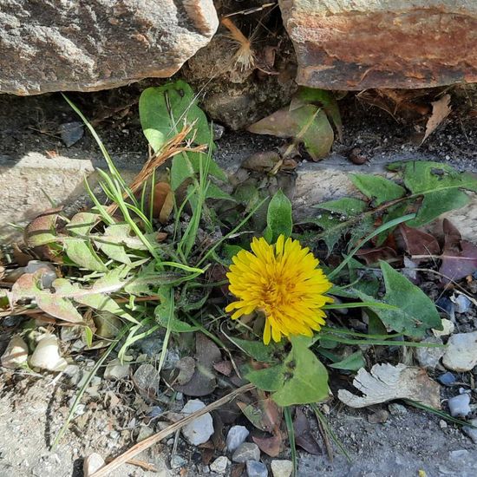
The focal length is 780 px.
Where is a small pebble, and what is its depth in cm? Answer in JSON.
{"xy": [198, 424], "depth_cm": 29.9}
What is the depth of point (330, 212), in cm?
33.9
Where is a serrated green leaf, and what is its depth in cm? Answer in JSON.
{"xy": [406, 304], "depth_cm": 31.4}
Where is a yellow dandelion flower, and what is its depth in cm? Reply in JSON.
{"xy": [279, 287], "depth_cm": 30.0}
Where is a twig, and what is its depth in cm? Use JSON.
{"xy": [160, 160], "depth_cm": 30.1}
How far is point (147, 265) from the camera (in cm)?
32.0
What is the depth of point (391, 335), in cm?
31.0
